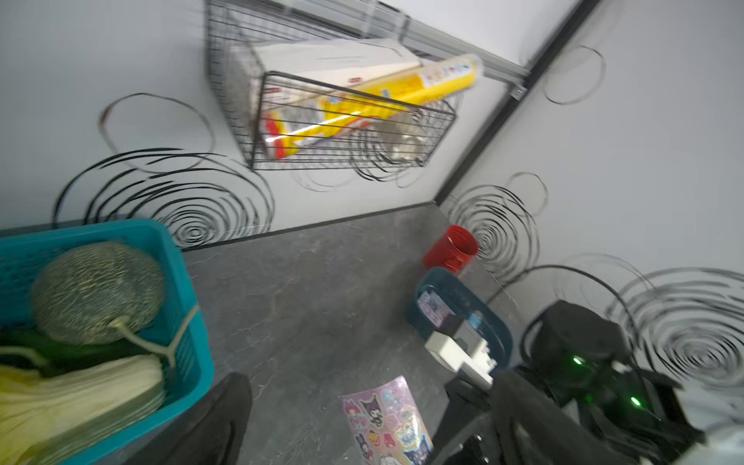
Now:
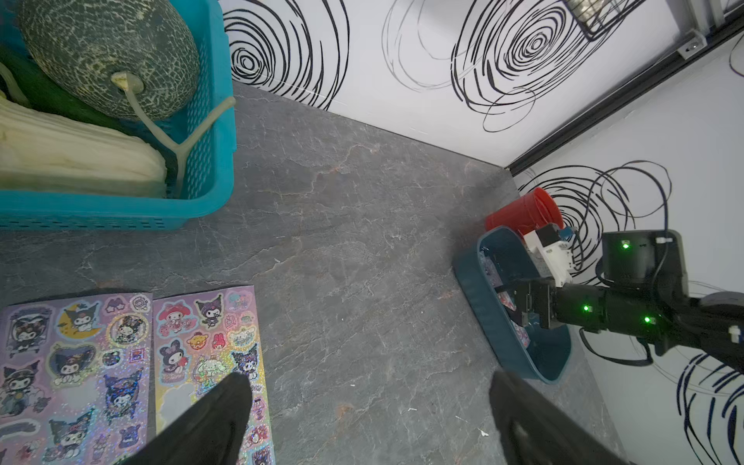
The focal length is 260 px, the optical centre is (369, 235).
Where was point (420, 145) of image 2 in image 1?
[353, 222]
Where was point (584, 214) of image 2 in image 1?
[499, 221]
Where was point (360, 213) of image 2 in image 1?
[317, 310]
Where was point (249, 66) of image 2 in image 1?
[197, 234]
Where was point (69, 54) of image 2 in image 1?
[79, 328]
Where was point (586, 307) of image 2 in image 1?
moved
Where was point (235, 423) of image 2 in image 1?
on the gripper
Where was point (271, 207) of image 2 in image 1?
[245, 343]
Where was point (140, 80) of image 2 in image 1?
[128, 315]
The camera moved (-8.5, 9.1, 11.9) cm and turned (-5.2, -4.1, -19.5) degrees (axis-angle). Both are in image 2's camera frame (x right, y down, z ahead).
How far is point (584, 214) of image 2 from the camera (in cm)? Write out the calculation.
Match in image 1: (499, 221)
Lens distortion: small
Without the rotation = (499, 221) rotated by (5.2, 4.1, 19.5) degrees = (524, 246)
Disparity in x = 524 − 584 = -60 px
Pixels from centre = 524 − 369 = 155 px
Depth = (focal length × move right − pixels from centre × move ahead) / disparity = (260 × (-8.5) − 155 × 11.9) / (-60) = (-2210 − 1844.5) / (-60) = -4054.5 / (-60) = 67.6 cm
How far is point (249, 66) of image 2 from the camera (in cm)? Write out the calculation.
Match in image 1: (197, 234)
Lens distortion: small, but non-square pixels can throw off triangulation
Estimated depth ≈ 40.1 cm
